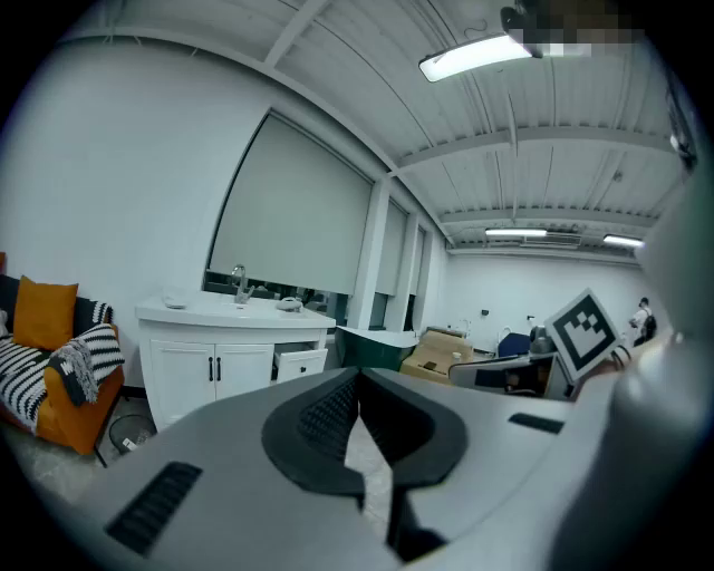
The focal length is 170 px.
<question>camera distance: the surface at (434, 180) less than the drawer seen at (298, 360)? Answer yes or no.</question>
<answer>No</answer>
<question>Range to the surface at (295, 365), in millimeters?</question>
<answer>832 millimeters</answer>
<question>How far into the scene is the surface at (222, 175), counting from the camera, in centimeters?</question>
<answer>88 centimeters</answer>
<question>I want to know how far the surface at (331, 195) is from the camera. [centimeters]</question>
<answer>178 centimeters</answer>
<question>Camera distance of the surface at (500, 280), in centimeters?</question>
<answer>347 centimeters</answer>
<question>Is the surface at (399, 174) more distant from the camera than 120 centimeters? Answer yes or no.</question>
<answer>Yes</answer>
